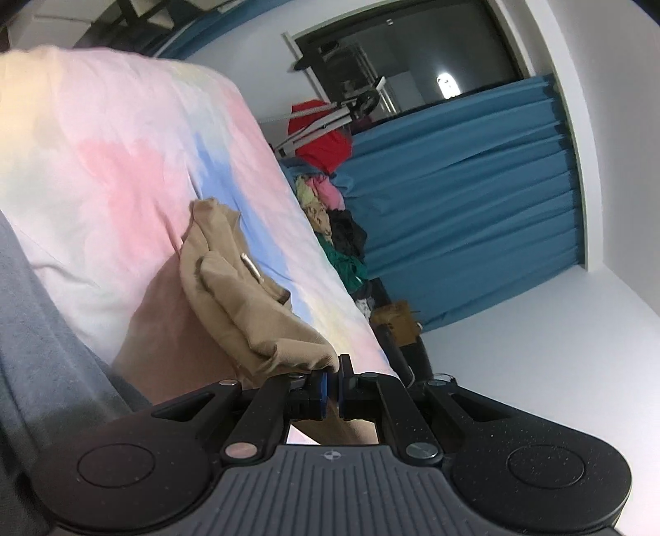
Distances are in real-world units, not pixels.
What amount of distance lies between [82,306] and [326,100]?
6.093ft

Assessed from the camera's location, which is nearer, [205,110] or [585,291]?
[205,110]

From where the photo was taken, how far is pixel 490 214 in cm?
190.1

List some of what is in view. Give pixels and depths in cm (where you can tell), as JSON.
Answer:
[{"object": "tan garment", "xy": [231, 289]}, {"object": "pastel bedsheet", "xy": [103, 165], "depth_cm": 24.7}]

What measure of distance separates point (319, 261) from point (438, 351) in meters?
1.597

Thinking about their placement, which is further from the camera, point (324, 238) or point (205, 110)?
point (324, 238)

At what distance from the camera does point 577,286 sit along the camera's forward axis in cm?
190.7

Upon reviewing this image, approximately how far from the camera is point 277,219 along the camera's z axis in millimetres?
733

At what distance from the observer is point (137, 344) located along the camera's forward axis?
0.770 feet

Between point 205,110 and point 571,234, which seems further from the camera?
point 571,234

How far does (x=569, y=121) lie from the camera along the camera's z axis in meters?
1.400

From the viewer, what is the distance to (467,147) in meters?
1.677

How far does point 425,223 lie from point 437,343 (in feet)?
2.995

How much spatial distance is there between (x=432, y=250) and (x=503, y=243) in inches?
22.41

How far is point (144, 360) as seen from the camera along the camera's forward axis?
0.236m

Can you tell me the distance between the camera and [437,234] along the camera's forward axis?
6.559 ft

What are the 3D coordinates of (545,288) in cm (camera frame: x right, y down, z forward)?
(171.7, 1.7, 207.9)

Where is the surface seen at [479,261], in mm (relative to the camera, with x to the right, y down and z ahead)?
(1059, -185, 2079)
